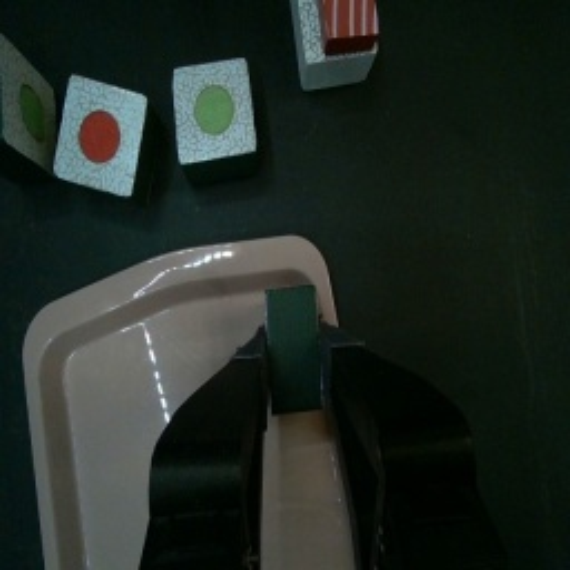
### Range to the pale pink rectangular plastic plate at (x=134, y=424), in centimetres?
The pale pink rectangular plastic plate at (x=134, y=424) sits about 16.1 cm away.

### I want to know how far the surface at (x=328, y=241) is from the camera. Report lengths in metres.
The depth is 0.171 m.

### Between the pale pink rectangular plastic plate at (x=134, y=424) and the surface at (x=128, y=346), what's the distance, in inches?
Just about 1.1 in.

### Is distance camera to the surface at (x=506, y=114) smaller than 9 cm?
No.

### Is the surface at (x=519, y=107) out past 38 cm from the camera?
No.

